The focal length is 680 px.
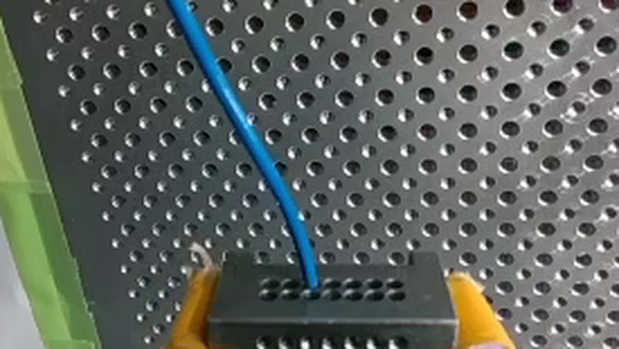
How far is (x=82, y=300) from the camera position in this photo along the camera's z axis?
450mm

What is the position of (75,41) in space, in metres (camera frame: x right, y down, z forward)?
(-0.119, -0.068, 0.352)

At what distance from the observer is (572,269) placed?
370mm

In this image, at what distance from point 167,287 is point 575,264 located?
0.244 m

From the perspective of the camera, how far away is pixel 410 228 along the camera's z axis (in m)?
0.375

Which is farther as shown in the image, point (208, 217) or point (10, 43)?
point (208, 217)

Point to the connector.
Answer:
[334,307]

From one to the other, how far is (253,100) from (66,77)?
10.1 centimetres

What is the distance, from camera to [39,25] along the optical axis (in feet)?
1.153

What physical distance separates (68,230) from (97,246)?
20mm

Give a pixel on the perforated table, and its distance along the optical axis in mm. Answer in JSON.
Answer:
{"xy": [572, 133], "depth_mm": 330}

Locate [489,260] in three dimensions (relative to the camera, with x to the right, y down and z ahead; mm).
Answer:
(101, 48, 377)

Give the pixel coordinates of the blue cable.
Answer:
(228, 97)

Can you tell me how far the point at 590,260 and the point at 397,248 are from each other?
105mm

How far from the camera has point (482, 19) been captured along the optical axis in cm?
31.0

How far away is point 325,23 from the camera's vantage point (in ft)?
1.063

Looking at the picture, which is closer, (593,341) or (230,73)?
(230,73)

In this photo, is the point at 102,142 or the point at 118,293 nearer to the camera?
the point at 102,142

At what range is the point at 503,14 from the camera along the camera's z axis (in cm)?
30.7

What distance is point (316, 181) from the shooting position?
370 millimetres
